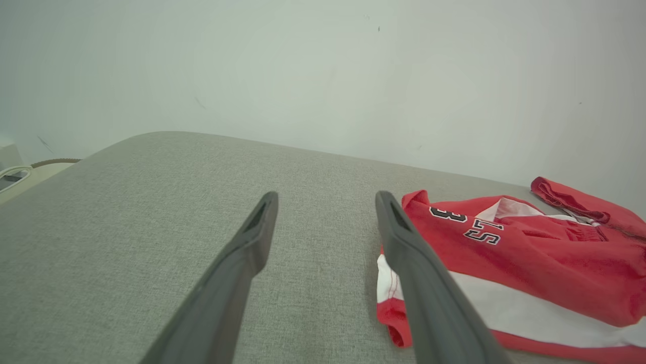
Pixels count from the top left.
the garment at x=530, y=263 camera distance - 19 cm.
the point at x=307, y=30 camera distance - 52 cm.
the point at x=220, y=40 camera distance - 53 cm.
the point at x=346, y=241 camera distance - 25 cm.
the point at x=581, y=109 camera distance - 59 cm.
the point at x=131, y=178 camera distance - 30 cm.
